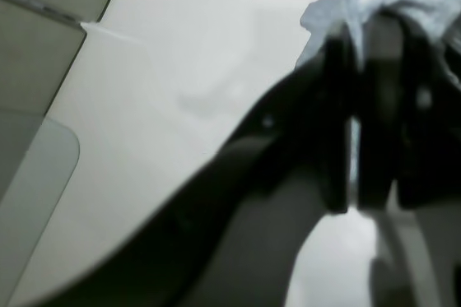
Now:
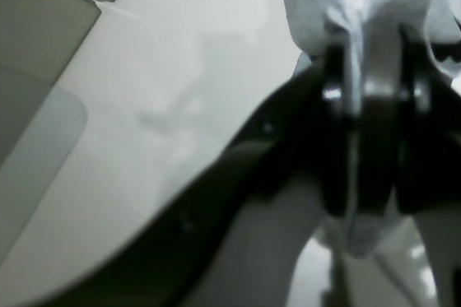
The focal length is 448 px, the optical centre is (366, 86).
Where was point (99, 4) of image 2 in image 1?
[84, 26]
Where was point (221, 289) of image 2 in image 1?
on the gripper
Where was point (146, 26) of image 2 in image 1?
[134, 47]
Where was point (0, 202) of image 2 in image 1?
[1, 243]
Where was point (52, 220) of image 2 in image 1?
[52, 260]
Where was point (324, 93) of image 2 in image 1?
on the gripper
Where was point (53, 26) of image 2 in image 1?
[33, 57]
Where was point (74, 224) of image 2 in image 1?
[74, 264]
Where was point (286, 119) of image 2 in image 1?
on the gripper
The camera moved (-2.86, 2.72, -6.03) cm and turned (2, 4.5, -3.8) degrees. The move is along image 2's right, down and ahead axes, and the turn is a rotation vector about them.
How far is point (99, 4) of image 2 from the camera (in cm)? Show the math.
Match in image 1: (84, 26)
Lens distortion: small
Corrected for the turn = (84, 26) rotated by (-2, -4.5, 3.8) degrees = (38, 18)
Parallax in x = 38 − 99 = -61 px
Pixels from centre = 38 − 366 = -328 px
Depth = (focal length × move right − pixels from centre × move ahead) ÷ parallax = (448 × (-2.86) − (-328) × (-6.03)) ÷ (-61) = (-1281.28 − 1977.84) ÷ (-61) = -3259.12 ÷ (-61) = 53.4 cm
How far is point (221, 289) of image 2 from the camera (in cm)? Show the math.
Match in image 1: it moves with the camera, so can't triangulate
Estimated depth ≈ 5.9 cm
